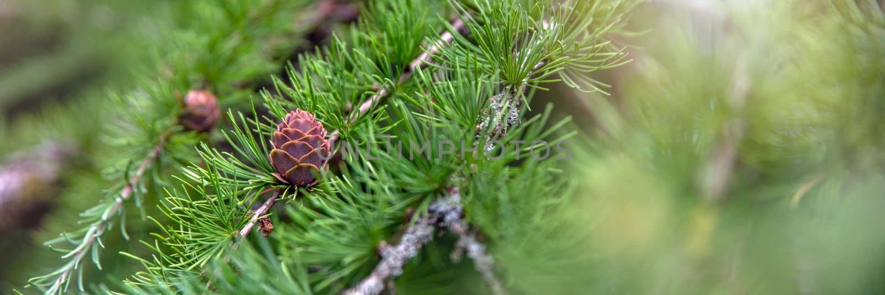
The real-world distance between the thin twig located at column 405, row 76 and the brown cone located at column 299, row 148 is approximately 5.9 centimetres.
Comparing how far the brown cone located at column 299, row 148 and the thin twig located at column 405, row 76 are from the camera, the nearer is the brown cone.
The true width of the brown cone located at column 299, row 148 is 2.0 centimetres.
